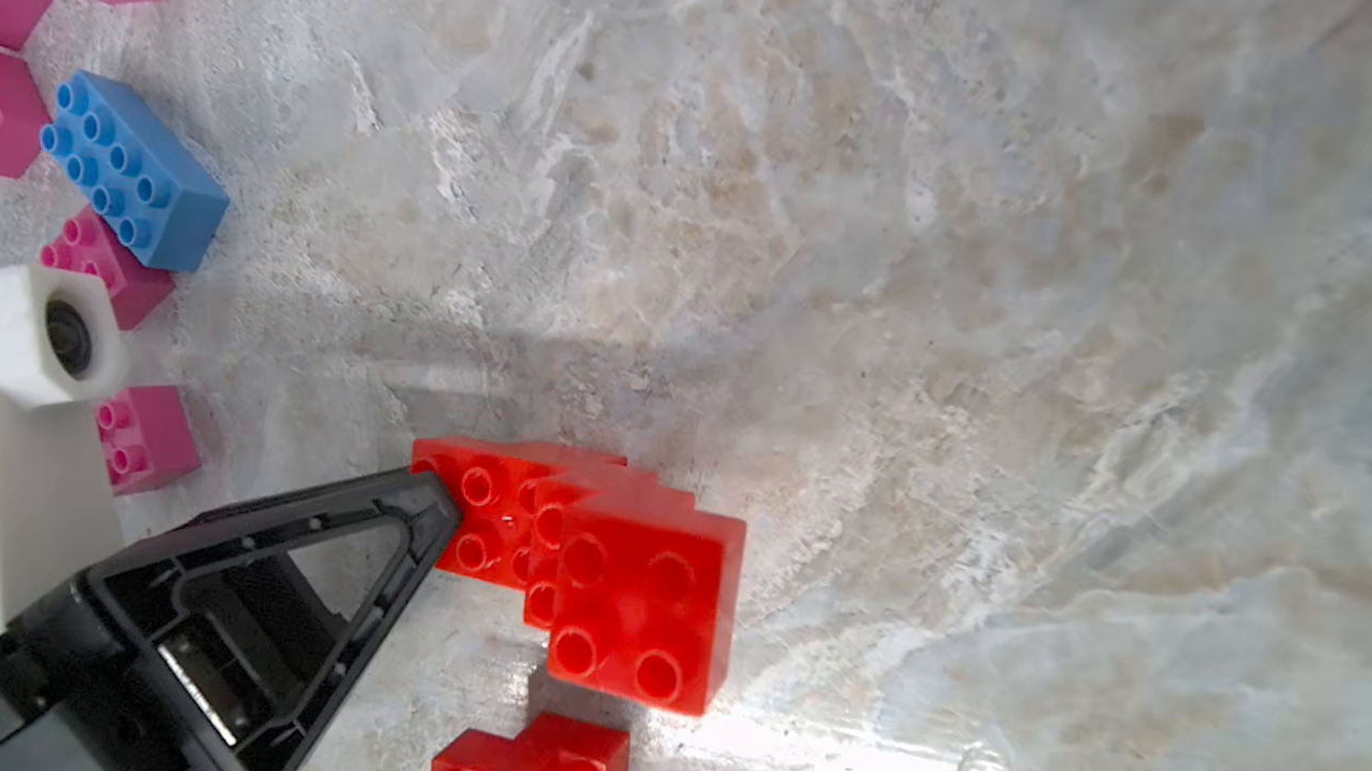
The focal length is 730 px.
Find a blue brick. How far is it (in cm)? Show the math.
Location: (115, 150)
Edges: (94, 208), (173, 137)
Size in the image = √((173 − 94)² + (208 − 137)²) = 106 px
Actual size ≈ 3.6 cm
Depth = focal length × actual size ÷ size in the image = 730 × 3.6 ÷ 106 = 24.8 cm
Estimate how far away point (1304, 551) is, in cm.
16.4
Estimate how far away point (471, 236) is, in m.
0.228
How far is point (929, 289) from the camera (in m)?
0.185
